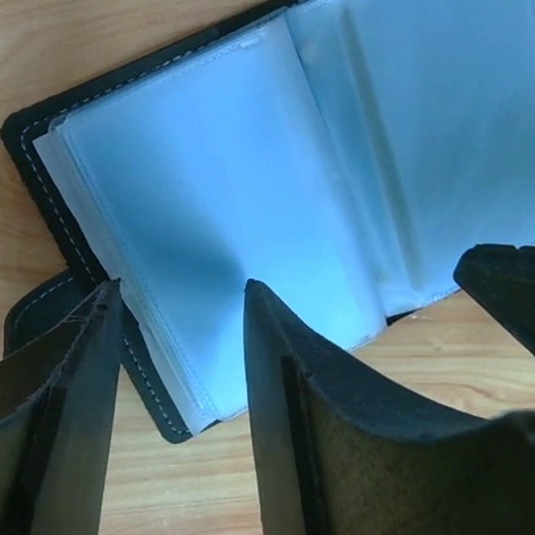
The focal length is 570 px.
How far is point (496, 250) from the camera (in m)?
0.14
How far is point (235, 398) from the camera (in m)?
0.16
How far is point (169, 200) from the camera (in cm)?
14.3
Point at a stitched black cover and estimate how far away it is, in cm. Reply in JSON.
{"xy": [27, 124], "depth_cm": 13.3}
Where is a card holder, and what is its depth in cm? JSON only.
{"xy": [361, 19], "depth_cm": 14.0}
